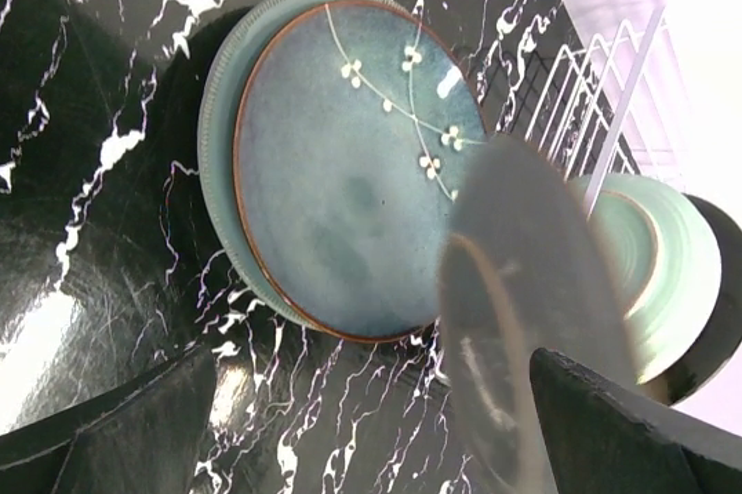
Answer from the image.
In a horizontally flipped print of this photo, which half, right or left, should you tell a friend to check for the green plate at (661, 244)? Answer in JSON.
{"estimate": "left"}

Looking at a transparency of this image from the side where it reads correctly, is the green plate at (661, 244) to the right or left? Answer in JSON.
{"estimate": "right"}

